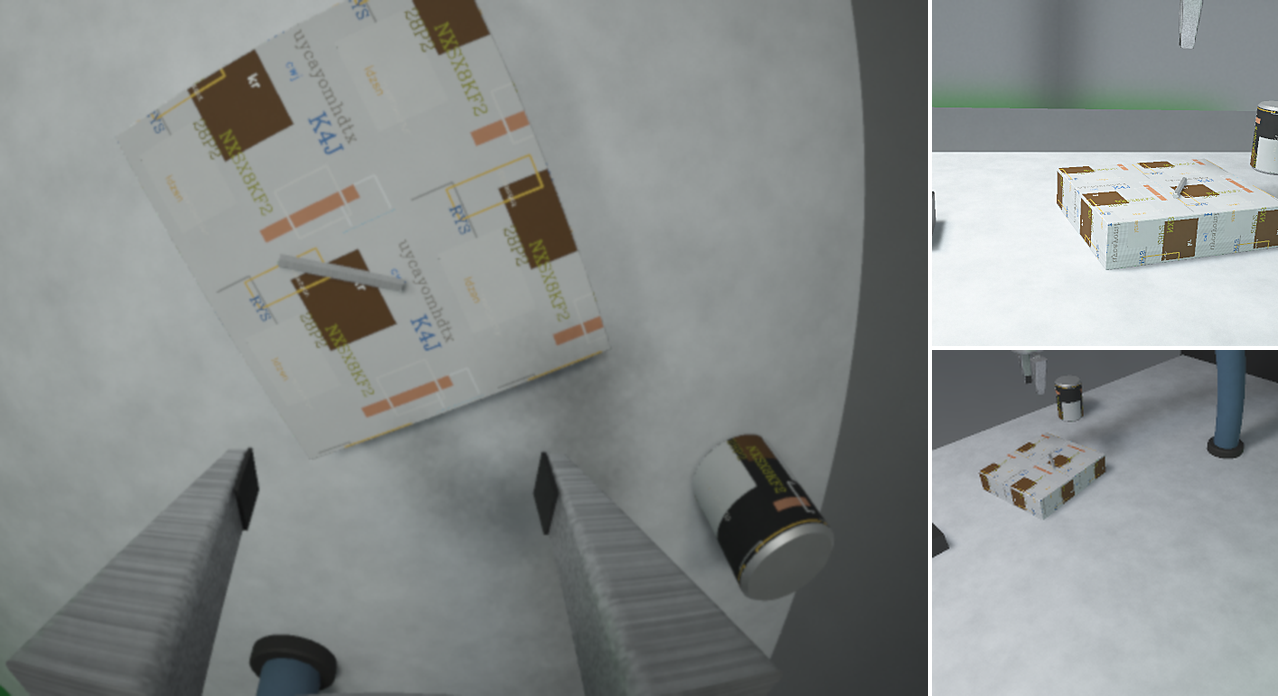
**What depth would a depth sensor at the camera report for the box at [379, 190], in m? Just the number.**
0.264

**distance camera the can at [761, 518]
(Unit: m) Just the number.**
0.333

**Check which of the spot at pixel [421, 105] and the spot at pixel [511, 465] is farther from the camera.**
spot at pixel [511, 465]

